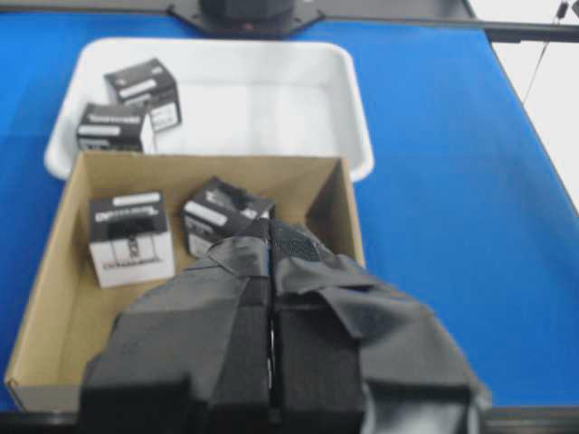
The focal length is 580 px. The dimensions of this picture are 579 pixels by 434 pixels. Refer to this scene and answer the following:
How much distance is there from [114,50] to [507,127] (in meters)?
0.445

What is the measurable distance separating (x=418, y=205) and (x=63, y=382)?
13.50 inches

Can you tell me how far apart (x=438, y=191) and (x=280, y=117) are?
0.187 metres

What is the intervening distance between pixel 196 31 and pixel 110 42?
133 mm

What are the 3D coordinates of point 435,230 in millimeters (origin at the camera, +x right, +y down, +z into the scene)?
(144, 16, 528)

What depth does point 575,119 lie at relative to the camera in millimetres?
662

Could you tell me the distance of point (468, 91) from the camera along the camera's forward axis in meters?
0.684

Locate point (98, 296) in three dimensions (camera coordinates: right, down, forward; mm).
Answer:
(-144, 66, 458)

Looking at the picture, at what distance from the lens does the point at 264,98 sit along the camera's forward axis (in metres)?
0.653

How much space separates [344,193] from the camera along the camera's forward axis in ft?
1.527

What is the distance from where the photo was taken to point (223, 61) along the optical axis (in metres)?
0.651

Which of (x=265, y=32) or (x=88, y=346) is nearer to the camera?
(x=88, y=346)

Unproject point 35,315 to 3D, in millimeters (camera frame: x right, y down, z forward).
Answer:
(-155, 65, 366)

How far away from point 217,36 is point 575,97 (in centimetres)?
44.2

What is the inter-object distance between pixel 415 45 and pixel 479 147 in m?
0.205

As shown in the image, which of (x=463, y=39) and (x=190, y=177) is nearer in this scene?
(x=190, y=177)

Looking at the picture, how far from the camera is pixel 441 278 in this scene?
0.490 meters

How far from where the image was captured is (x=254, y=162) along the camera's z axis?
48.3 cm

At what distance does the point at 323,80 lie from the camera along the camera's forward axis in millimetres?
670

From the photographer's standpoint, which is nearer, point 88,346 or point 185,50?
point 88,346

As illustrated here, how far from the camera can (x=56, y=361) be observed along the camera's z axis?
0.410 meters
